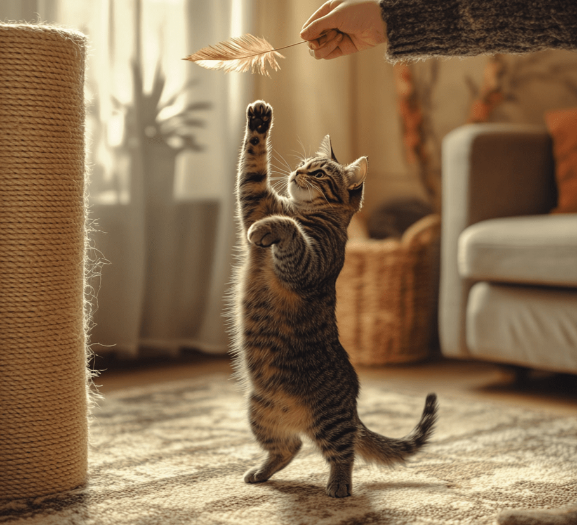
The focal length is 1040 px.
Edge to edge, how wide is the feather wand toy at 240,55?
0.2 ft
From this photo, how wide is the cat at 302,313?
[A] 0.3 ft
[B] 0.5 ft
[B] 0.5 ft
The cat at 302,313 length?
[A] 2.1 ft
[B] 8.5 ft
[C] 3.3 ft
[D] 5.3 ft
[A] 2.1 ft
